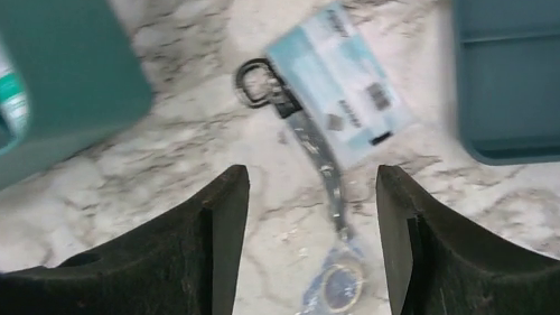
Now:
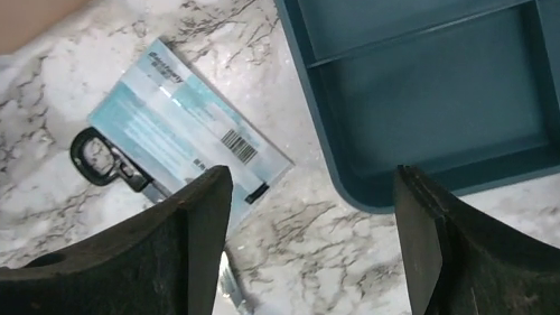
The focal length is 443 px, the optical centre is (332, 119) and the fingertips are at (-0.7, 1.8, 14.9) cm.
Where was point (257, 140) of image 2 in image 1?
[393, 95]
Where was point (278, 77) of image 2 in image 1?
[422, 51]
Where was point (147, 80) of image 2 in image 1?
[321, 29]
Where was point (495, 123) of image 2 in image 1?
out of view
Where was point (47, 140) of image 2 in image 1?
[215, 63]
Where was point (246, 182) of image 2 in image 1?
[376, 126]
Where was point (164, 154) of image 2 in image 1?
[318, 90]
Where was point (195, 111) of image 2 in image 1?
[350, 62]
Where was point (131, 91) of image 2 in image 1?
[307, 35]
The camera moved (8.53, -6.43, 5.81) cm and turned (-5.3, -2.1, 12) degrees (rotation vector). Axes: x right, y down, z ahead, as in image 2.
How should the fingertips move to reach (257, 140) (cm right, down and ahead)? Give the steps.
In image 1: (393, 95)
Lens distortion: small
With the camera's turn undone = (393, 95) rotated by (5.3, 2.1, -12) degrees = (400, 39)
Shift in x = 400 - 257 = 143 px
Pixels from centre = 400 - 332 = 68 px
Depth = (focal length × move right - pixels from centre × move ahead) / shift = (443 × 8.53 - 68 × 5.81) / 143 = (3778.79 - 395.08) / 143 = 3383.71 / 143 = 23.7 cm
Right of the camera = (x - centre x) × depth / focal length = (257 - 332) × 23.7 / 443 = -4.0 cm
Down from the camera = (y - centre y) × depth / focal length = (140 - 119) × 23.7 / 443 = 1.1 cm
Offset = (right, down, depth) - fingertips = (-4.0, 1.1, 23.7) - (-0.7, 1.8, 14.9) = (-3.3, -0.7, 8.8) cm
Would closing now pinch that exact spot? no
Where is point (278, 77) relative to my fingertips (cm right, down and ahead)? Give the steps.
In image 1: (422, 51)
Lens distortion: small
With the camera's turn undone = (422, 51) rotated by (5.3, 2.1, -12) degrees = (420, -12)
Shift in x = 420 - 278 = 142 px
Pixels from centre = 420 - 332 = 88 px
Depth = (focal length × move right - pixels from centre × move ahead) / shift = (443 × 8.53 - 88 × 5.81) / 142 = (3778.79 - 511.28) / 142 = 3267.51 / 142 = 23.0 cm
Right of the camera = (x - centre x) × depth / focal length = (278 - 332) × 23.0 / 443 = -2.8 cm
Down from the camera = (y - centre y) × depth / focal length = (77 - 119) × 23.0 / 443 = -2.2 cm
Offset = (right, down, depth) - fingertips = (-2.8, -2.2, 23.0) - (-0.7, 1.8, 14.9) = (-2.1, -4.0, 8.1) cm
Would closing now pinch that exact spot? no
